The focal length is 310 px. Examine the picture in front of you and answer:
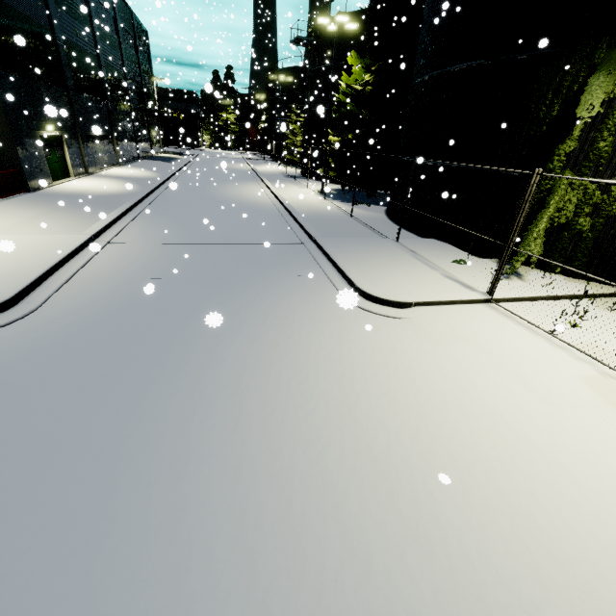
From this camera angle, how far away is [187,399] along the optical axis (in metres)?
4.42

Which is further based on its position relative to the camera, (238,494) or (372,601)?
(238,494)

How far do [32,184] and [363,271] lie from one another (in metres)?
17.8

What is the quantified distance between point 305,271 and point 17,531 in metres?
7.51

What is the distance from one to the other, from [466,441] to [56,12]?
30.2 m

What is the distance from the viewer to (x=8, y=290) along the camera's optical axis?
20.6 feet

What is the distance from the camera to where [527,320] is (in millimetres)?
7242

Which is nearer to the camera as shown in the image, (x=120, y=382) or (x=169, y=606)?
(x=169, y=606)

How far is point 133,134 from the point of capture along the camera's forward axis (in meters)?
34.4

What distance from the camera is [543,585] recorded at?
9.18 ft

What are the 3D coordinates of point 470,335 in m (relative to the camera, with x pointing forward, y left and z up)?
(6.48, -3.41, -0.58)

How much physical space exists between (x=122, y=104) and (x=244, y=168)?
43.4 ft

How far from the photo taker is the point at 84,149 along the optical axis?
71.0 feet

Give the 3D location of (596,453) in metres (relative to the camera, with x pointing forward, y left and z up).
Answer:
(4.14, -3.88, -1.96)

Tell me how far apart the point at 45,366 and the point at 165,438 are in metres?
2.62

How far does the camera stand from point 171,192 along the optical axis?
19.4m

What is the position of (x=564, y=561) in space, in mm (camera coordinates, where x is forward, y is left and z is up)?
(2979, -2481, -2453)

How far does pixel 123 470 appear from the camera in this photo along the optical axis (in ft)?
11.3

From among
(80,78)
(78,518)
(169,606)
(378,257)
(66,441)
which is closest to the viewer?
(169,606)

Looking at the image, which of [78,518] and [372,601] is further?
[78,518]

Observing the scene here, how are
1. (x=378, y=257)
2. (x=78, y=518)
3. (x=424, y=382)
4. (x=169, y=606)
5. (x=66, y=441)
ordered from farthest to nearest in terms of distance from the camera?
(x=378, y=257), (x=424, y=382), (x=66, y=441), (x=78, y=518), (x=169, y=606)

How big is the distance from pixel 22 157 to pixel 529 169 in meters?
21.7

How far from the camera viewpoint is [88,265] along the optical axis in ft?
27.6
